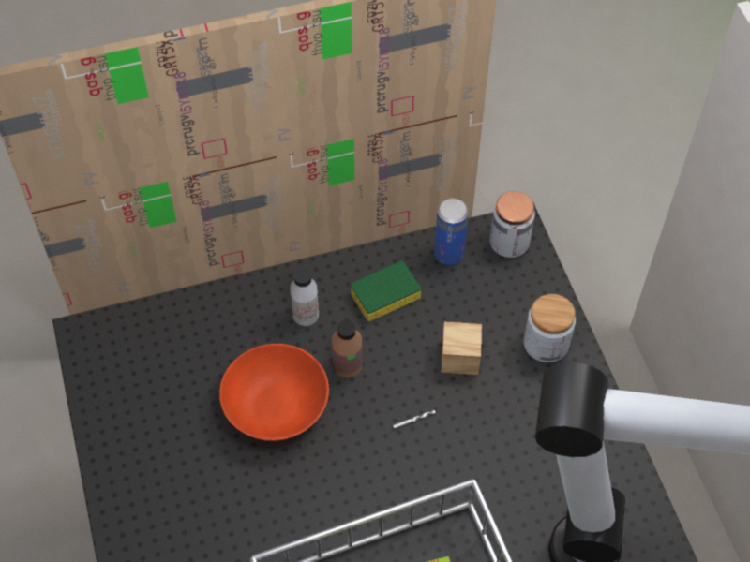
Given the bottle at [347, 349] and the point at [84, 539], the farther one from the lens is the point at [84, 539].
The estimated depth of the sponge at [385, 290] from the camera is 2.15 meters.
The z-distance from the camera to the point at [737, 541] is 2.55 meters.
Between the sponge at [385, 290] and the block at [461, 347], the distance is 0.18 meters.
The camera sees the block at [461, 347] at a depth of 2.06 meters.
